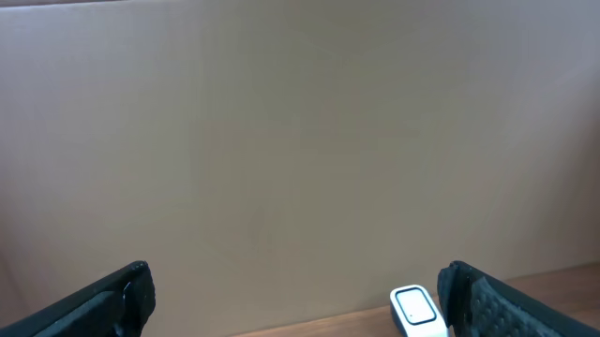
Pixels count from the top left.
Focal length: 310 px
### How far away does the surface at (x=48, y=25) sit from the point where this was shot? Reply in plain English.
The surface at (x=48, y=25) sits about 51.8cm away.

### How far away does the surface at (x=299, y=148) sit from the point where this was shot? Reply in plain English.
It's roughly 63.5cm from the lens.

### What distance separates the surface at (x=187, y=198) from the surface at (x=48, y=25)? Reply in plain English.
roughly 38.4cm

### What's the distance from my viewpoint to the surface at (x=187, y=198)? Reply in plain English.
Maybe 63.3cm.

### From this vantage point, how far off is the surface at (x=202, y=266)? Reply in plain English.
Somewhere near 68.6cm.

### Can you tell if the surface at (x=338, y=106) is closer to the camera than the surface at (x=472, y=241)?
Yes

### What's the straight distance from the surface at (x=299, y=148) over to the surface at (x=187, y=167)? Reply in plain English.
It's about 22.9cm.

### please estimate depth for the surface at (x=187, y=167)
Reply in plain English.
61.4cm or so.

